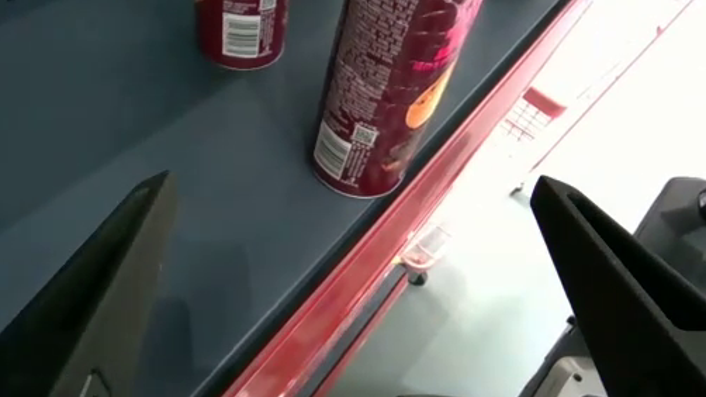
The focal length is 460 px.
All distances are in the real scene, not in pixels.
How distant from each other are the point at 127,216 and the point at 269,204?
0.171 metres

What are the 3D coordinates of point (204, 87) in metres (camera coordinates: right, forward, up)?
(-0.103, 0.313, 0.076)

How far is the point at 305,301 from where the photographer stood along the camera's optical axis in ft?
0.795

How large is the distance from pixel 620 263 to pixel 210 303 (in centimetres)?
18.6

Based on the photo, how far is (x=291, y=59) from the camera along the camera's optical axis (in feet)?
1.141

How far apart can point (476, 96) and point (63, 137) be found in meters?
0.292

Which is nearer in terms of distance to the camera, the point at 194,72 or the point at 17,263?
the point at 17,263

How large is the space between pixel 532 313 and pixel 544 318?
0.042 metres

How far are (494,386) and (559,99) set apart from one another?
806mm

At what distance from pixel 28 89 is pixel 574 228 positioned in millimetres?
317

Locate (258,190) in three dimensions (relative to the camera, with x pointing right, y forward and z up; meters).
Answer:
(-0.058, 0.274, 0.004)

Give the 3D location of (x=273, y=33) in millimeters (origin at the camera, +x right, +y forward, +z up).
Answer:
(-56, 318, 114)

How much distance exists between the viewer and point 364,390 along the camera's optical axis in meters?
1.109

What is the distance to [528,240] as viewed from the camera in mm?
1549

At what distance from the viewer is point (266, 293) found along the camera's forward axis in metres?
0.237

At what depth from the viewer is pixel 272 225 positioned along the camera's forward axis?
262mm

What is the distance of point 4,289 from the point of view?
0.687 ft

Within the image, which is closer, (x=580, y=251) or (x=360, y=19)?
(x=580, y=251)

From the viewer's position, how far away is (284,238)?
259 mm

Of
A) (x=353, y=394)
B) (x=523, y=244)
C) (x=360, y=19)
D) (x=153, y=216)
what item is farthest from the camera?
(x=523, y=244)

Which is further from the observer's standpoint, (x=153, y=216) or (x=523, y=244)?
(x=523, y=244)

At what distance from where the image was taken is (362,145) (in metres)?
0.257

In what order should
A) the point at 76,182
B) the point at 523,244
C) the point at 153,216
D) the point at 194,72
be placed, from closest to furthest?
the point at 153,216
the point at 76,182
the point at 194,72
the point at 523,244
